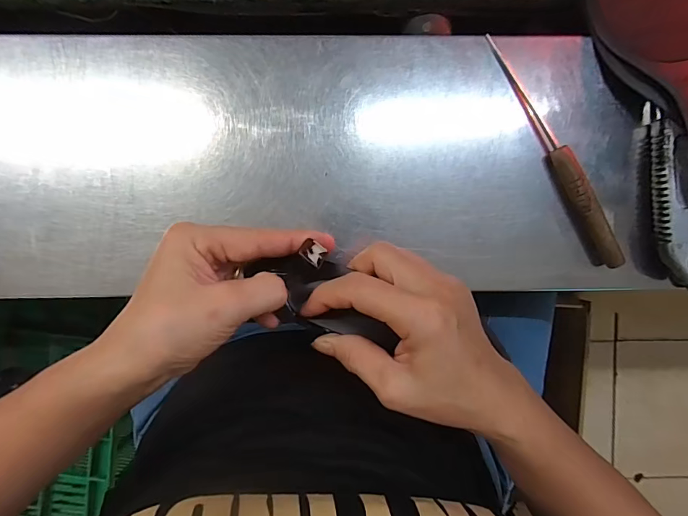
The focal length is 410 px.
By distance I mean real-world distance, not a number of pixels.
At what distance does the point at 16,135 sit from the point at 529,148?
387mm

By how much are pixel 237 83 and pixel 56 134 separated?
0.458ft

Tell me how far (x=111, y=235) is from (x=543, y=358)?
17.51 inches

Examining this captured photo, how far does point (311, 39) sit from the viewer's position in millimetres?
309

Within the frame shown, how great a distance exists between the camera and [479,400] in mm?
224

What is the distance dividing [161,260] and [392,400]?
15.0 cm

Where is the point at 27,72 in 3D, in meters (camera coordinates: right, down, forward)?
(-0.235, -0.138, 0.301)

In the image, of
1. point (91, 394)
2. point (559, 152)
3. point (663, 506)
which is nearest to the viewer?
point (91, 394)

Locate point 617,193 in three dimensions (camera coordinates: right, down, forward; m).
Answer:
(0.220, -0.052, 0.327)

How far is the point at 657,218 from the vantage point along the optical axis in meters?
0.31

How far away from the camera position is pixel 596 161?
320 mm

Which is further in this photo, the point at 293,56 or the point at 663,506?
the point at 663,506

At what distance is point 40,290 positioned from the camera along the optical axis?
31.2cm

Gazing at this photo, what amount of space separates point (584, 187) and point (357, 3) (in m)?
0.23

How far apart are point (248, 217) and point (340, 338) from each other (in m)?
0.12

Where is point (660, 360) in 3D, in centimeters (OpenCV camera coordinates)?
(97.3, 31.7, 124.8)

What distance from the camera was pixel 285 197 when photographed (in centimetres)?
31.1

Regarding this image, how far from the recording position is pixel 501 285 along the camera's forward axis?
0.34 m

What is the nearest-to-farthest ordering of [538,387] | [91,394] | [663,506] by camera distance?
1. [91,394]
2. [538,387]
3. [663,506]

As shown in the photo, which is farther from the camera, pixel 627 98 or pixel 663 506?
pixel 663 506

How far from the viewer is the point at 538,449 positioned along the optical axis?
241 millimetres

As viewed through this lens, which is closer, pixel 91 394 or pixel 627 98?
pixel 91 394

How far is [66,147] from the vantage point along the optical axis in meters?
0.30
